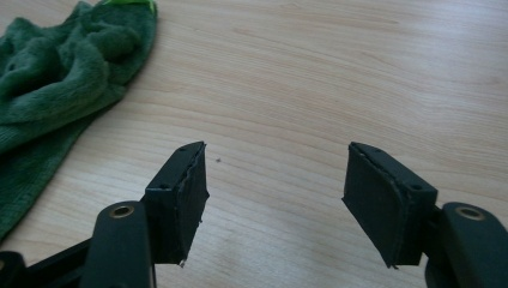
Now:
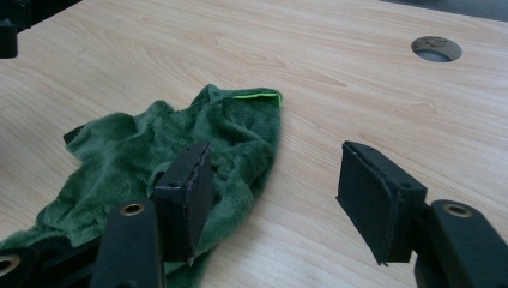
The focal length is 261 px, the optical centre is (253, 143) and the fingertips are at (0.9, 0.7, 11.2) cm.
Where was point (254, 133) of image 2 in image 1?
[121, 28]
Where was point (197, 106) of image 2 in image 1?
[69, 24]
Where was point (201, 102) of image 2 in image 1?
[75, 21]
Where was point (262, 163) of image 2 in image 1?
[123, 42]
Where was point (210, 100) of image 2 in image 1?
[79, 13]
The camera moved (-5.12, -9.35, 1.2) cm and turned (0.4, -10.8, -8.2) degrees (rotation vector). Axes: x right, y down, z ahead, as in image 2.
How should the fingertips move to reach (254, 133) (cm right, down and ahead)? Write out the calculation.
Same point in image 1: (121, 28)
Lens distortion: small
Without the rotation = (121, 28) rotated by (-0.4, 10.8, 8.2) degrees = (194, 25)
Disparity in y = 25 - 133 = -108 px
Pixels from centre = 25 - 143 = -118 px
Depth = (focal length * move down - pixels from centre * move ahead) / disparity = (261 * (-9.35) - (-118) * 1.2) / (-108) = (-2440.35 - (-141.6)) / (-108) = -2298.75 / (-108) = 21.3 cm
Right of the camera = (x - centre x) * depth / focal length = (254 - 253) * 21.3 / 261 = 0.1 cm
Down from the camera = (y - centre y) * depth / focal length = (133 - 143) * 21.3 / 261 = -0.8 cm
Offset = (right, down, depth) - fingertips = (0.1, -0.8, 21.3) - (0.9, 0.7, 11.2) = (-0.8, -1.5, 10.1) cm
Would the fingertips close on that exact spot? no
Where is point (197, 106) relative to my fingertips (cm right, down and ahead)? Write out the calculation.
Same point in image 1: (69, 24)
Lens distortion: small
Without the rotation = (69, 24) rotated by (-0.4, 10.8, 8.2) degrees = (151, 18)
Disparity in y = 18 - 106 = -88 px
Pixels from centre = 18 - 143 = -125 px
Depth = (focal length * move down - pixels from centre * move ahead) / disparity = (261 * (-9.35) - (-125) * 1.2) / (-88) = (-2440.35 - (-150)) / (-88) = -2290.35 / (-88) = 26.0 cm
Right of the camera = (x - centre x) * depth / focal length = (197 - 253) * 26.0 / 261 = -5.6 cm
Down from the camera = (y - centre y) * depth / focal length = (106 - 143) * 26.0 / 261 = -3.7 cm
Offset = (right, down, depth) - fingertips = (-5.6, -3.7, 26.0) - (0.9, 0.7, 11.2) = (-6.5, -4.4, 14.8) cm
Would the fingertips close on that exact spot? no
